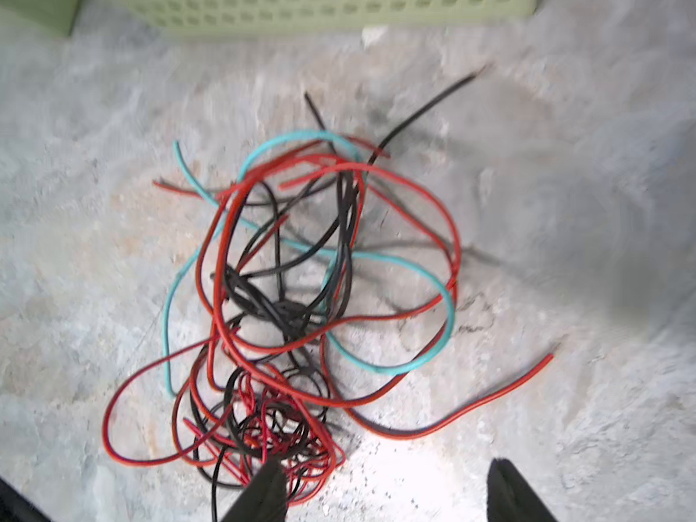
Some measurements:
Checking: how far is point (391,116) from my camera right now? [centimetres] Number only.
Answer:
24.4
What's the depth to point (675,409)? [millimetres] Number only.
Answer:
177
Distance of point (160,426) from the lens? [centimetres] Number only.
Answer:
29.1
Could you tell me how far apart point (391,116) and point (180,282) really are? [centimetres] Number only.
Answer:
18.6
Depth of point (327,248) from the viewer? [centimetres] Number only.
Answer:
25.1
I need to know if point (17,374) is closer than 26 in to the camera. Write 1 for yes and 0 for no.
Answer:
1
